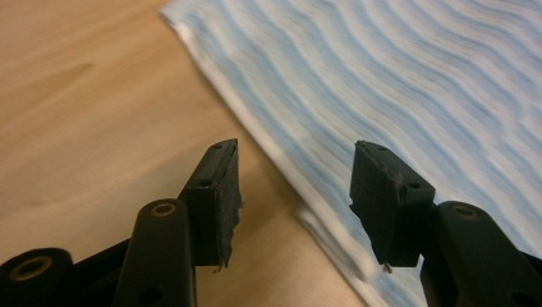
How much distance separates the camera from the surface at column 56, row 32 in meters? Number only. 0.151
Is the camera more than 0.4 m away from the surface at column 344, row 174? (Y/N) N.
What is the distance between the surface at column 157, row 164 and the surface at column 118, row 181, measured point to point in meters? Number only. 0.020
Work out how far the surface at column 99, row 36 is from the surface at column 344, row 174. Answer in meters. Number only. 0.156
